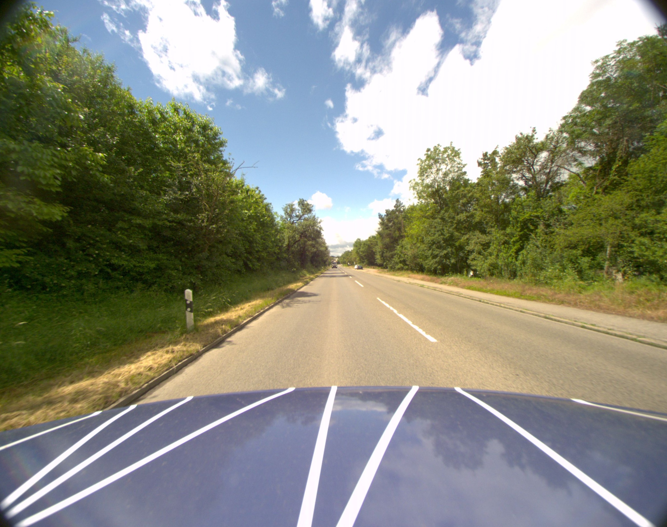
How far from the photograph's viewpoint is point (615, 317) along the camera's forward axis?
6994mm

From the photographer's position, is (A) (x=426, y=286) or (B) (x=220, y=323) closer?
(B) (x=220, y=323)

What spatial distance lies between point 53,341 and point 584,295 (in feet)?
49.3

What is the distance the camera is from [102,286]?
7407mm

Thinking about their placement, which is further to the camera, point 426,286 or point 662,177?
point 426,286

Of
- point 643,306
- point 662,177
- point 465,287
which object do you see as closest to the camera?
point 643,306

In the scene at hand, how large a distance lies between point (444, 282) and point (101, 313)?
18.7 metres

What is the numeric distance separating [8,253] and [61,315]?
2117 mm

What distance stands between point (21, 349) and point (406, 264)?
115 ft

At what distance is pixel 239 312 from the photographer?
770 cm

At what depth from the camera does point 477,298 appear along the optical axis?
1133 centimetres

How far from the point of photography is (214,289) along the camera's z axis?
11497 mm

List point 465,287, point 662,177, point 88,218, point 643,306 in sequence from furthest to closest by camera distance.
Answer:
1. point 465,287
2. point 662,177
3. point 88,218
4. point 643,306

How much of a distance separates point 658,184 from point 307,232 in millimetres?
26019

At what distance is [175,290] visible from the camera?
9.02m

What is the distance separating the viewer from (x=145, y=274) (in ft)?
27.6

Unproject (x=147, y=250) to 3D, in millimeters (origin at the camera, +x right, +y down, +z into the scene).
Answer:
(-7976, -553, 10374)

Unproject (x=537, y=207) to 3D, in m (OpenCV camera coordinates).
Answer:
(12.26, -3.33, 14.40)

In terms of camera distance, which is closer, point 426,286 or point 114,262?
point 114,262

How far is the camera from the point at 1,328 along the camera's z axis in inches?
169

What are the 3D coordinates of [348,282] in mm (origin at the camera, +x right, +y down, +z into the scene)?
(1410, 1687, 21615)

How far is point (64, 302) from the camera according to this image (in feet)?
21.7

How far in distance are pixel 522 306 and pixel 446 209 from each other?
2016 centimetres
